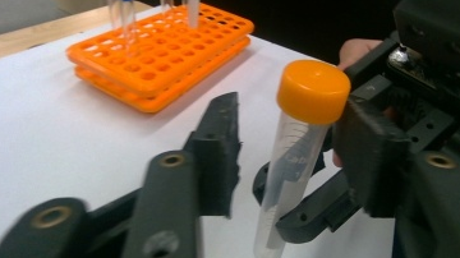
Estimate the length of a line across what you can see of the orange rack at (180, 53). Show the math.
Physical size ≈ 23.8 cm
Edge pixels: (94, 85), (253, 27)
Size in the image = √((253 − 94)² + (85 − 27)²) = 169 px
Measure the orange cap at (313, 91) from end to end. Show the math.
Physical size ≈ 1.7 cm
Edge pixels: (281, 81), (344, 102)
Size in the image = √((344 − 281)² + (102 − 81)²) = 66 px
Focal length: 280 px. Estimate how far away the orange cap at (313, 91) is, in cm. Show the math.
Depth = focal length × physical size ÷ size in the image = 280 × 1.7 ÷ 66 = 7.2 cm
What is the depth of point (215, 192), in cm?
7.9
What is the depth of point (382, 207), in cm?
7.5
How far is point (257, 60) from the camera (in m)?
0.449
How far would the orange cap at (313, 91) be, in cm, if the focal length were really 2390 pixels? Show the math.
Depth = focal length × physical size ÷ size in the image = 2390 × 1.7 ÷ 66 = 61.6 cm
